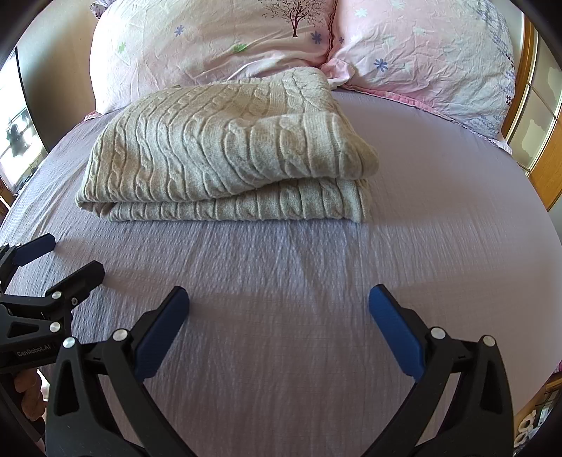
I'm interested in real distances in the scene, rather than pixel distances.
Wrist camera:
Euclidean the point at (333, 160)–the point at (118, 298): 0.147 metres
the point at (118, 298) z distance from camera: 0.102 metres
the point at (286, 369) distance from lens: 0.085 metres
